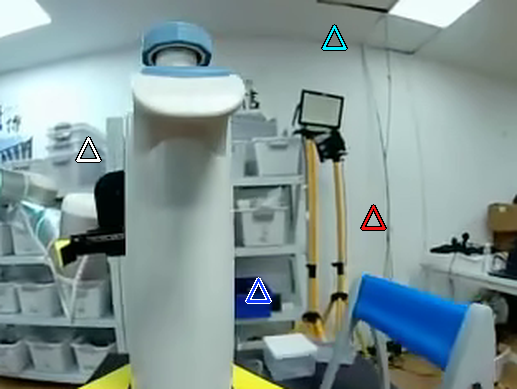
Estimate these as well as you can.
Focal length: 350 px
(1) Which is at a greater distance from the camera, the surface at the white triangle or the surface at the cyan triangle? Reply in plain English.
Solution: Of the two, the surface at the white triangle and the surface at the cyan triangle, the farther is the surface at the cyan triangle.
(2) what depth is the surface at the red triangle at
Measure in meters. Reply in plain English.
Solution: The surface at the red triangle has a depth from the camera of 2.74 metres.
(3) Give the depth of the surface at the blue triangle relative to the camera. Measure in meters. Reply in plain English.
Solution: Along the camera's viewing axis, the surface at the blue triangle is 2.23 metres out.
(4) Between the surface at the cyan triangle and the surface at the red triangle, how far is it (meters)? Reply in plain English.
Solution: The surface at the red triangle and the surface at the cyan triangle are 1.55 metres apart.
